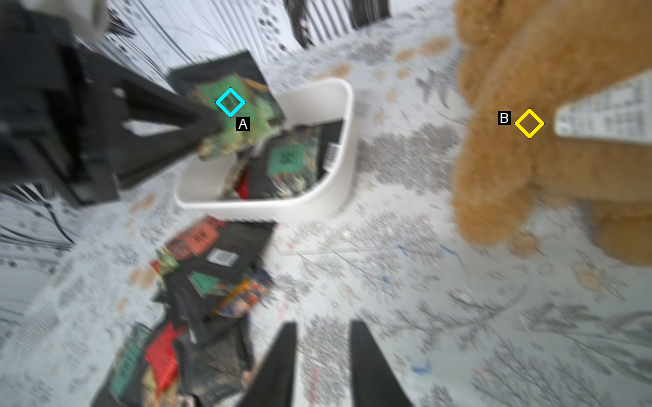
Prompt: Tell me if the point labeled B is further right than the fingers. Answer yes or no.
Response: Yes

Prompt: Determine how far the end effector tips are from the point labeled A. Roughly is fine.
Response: ~193mm

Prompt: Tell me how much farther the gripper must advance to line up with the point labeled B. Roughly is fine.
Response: ~53mm

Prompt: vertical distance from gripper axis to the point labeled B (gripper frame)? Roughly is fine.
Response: 71mm up

